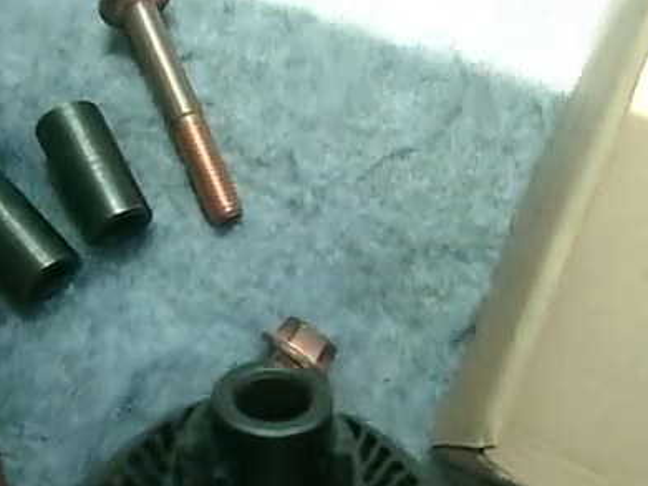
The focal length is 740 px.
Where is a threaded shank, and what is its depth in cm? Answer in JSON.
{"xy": [211, 179], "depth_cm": 19.6}
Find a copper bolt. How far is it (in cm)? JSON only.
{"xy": [133, 2], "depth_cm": 20.1}
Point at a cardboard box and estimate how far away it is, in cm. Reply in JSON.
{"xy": [638, 383], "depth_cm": 19.0}
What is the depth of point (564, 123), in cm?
19.5
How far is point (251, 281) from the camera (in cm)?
19.6
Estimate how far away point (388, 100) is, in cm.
20.8
